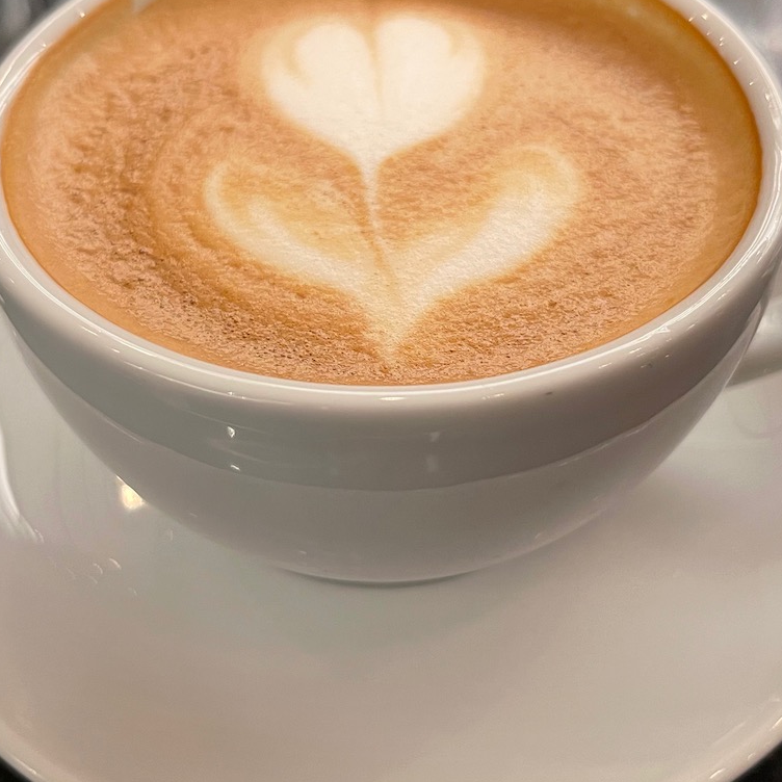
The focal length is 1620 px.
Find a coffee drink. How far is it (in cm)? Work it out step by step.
Pixel: (383, 155)
Edges: (2, 161), (757, 155)
Size in pixels = sqrt((757 - 2)^2 + (161 - 155)^2) = 755 px
Real size: about 10.1 cm
Distance from the camera = focal length * real size / size in pixels = 1620 * 10.1 / 755 = 21.7 cm
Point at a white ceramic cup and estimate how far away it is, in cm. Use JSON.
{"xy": [476, 427], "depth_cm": 17.6}
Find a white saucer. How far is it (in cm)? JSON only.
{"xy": [374, 673], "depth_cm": 20.2}
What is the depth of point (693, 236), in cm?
20.2
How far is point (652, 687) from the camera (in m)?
0.196
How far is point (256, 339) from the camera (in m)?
0.194
